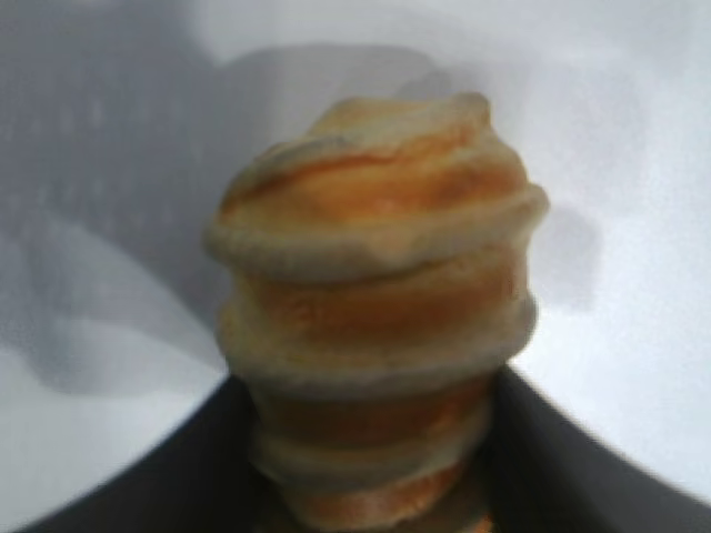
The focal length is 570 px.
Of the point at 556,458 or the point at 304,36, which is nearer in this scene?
the point at 556,458

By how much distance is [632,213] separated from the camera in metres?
0.157

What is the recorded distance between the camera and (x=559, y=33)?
0.462 ft

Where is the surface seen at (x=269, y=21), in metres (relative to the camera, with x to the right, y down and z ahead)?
(-0.021, -0.055, 0.136)

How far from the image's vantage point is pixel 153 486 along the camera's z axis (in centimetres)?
7.4

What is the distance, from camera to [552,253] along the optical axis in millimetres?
159

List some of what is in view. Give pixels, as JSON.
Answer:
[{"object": "loaf", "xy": [378, 301]}]

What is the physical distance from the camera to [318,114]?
144mm

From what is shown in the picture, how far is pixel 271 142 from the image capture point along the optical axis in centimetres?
14.5

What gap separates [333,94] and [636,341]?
0.113 m

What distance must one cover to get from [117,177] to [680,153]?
0.147m

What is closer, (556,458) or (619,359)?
(556,458)

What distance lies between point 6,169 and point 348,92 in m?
0.088

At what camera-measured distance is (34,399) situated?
0.543ft

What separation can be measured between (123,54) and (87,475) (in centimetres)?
12.2

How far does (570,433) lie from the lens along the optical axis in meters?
0.088

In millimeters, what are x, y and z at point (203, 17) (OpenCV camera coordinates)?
(-37, -56, 136)
